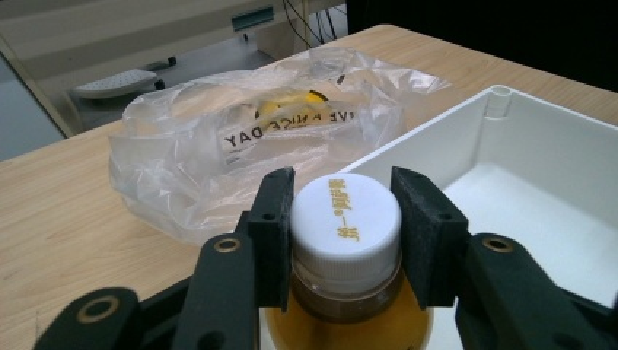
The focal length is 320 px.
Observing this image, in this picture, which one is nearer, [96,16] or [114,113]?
[96,16]

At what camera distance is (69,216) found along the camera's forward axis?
1.059 ft

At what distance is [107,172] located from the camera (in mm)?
370

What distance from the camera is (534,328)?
46mm

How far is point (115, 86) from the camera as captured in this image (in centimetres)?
167.6

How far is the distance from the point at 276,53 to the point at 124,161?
1.882 meters

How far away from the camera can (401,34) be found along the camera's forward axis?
1.991 ft

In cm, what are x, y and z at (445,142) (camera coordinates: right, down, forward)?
(11.9, -2.9, 27.8)

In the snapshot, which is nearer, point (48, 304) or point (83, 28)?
point (48, 304)

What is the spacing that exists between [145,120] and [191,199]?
10.9 centimetres

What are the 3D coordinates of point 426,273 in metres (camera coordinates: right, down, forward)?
(0.028, 0.023, 0.075)

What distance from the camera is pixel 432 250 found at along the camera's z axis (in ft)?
0.237

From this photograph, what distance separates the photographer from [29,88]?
113.5 cm

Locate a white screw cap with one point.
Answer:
[346,219]

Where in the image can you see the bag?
[241,139]

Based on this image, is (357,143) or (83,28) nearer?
(357,143)

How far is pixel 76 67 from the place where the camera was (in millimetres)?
1188

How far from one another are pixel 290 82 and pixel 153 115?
148 mm

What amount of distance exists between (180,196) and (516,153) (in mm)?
300
